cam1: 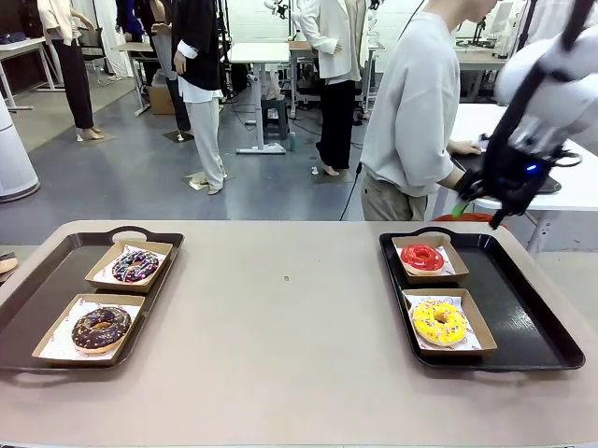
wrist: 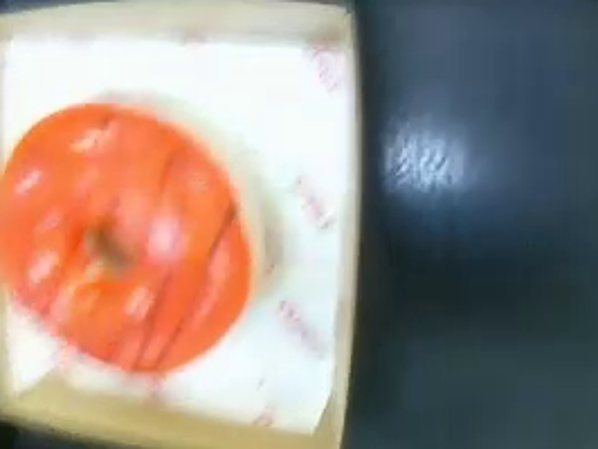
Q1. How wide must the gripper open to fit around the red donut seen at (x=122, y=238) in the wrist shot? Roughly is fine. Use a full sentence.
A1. The physical width of the red donut seen at (x=122, y=238) in the wrist shot comes out to 9 centimeters.

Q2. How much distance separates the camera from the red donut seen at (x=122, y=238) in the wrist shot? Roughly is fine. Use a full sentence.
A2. Relative to the camera, the red donut seen at (x=122, y=238) in the wrist shot sits at a depth of 26 centimeters.

